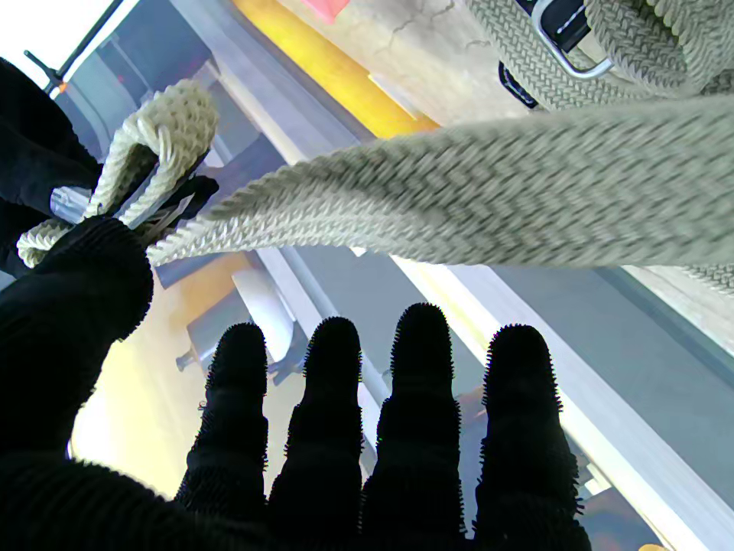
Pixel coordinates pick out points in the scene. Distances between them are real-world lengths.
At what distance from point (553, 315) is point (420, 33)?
0.289 m

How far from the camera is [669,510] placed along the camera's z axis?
0.330 meters

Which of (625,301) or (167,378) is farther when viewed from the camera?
(167,378)

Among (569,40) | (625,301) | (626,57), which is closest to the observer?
(626,57)

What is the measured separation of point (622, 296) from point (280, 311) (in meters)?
0.347

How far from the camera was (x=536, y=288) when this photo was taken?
0.429 metres

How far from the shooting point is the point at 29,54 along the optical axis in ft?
2.695

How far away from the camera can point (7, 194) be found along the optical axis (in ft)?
0.453

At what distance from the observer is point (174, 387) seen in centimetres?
49.4

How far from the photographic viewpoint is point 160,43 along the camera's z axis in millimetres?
842

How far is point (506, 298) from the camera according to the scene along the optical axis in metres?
0.431

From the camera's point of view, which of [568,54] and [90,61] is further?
[90,61]

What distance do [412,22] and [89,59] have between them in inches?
35.31

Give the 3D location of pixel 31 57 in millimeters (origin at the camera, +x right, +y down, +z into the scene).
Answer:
(-723, -471, 827)

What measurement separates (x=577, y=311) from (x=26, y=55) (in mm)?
1128

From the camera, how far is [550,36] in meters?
0.204

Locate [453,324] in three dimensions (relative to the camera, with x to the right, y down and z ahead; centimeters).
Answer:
(8.5, 4.9, 43.4)

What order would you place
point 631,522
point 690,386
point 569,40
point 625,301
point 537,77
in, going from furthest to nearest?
point 625,301
point 690,386
point 631,522
point 537,77
point 569,40

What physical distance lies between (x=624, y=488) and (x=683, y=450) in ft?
0.174

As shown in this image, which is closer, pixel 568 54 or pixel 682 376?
pixel 568 54

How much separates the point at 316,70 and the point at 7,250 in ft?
1.922

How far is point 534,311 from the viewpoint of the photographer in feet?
1.379

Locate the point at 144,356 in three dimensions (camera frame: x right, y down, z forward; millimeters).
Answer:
(-302, 109, 529)
